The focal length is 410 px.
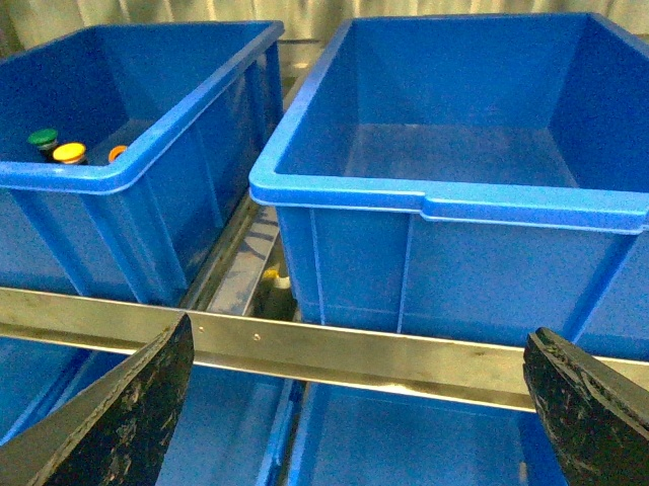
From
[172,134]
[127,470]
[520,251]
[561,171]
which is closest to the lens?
[127,470]

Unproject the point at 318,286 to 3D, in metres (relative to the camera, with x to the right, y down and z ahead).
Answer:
(-0.004, 0.031, 0.334)

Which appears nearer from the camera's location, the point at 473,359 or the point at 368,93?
the point at 473,359

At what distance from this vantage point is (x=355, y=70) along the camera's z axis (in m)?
0.67

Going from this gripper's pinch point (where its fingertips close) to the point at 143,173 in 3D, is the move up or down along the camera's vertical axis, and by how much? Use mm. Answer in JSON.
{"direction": "up", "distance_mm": 85}

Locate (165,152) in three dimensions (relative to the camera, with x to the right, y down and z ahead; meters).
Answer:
(-0.142, -0.087, 0.362)

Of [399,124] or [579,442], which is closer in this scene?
[579,442]

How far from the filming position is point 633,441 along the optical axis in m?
0.07

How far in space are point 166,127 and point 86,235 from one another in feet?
0.39

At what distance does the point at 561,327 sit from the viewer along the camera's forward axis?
31.4 centimetres

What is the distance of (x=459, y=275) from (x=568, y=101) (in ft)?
1.54

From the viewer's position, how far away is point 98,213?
32.3cm

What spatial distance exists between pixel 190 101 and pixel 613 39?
1.671 feet

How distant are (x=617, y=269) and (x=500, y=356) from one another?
104 mm

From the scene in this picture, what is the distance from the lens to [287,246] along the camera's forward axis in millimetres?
309

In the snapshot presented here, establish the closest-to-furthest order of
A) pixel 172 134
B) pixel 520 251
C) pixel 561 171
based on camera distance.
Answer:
pixel 520 251
pixel 172 134
pixel 561 171

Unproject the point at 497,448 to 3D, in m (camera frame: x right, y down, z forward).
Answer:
(0.328, 0.379, 0.758)

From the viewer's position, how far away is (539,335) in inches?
3.68

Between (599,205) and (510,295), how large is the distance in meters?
0.10

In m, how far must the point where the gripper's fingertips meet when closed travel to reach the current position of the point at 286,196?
0.18

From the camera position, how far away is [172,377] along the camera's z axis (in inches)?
3.44

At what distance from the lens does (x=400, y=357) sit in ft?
1.13

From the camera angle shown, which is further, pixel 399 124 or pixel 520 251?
pixel 399 124

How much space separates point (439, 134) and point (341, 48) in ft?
0.80

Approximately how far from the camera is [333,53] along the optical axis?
51.7 cm

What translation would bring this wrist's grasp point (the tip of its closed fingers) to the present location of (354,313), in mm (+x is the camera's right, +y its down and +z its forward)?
(19, 34, 253)

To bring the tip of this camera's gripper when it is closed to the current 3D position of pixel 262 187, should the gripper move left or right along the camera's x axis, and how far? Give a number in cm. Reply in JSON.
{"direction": "left", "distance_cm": 4.9}
